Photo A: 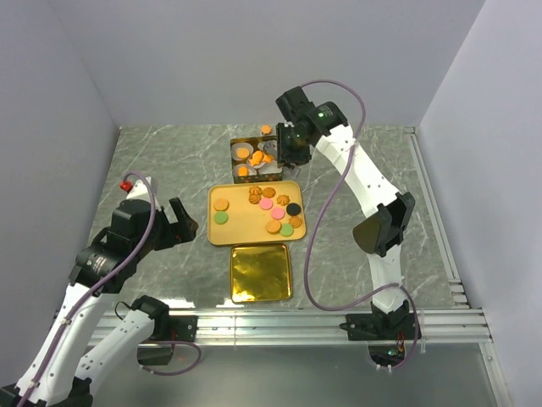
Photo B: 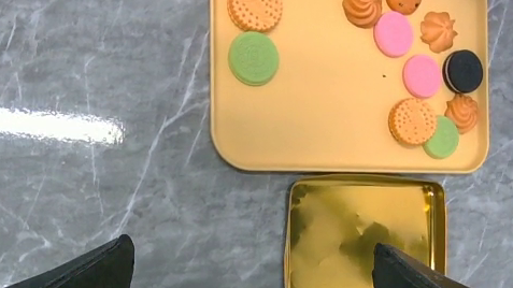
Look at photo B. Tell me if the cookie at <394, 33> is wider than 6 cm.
nope
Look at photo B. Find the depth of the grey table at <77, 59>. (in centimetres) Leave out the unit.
32.4
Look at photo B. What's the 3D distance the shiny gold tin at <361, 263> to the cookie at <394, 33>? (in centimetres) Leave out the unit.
23.0
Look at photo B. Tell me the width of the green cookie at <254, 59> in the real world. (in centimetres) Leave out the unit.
4.4
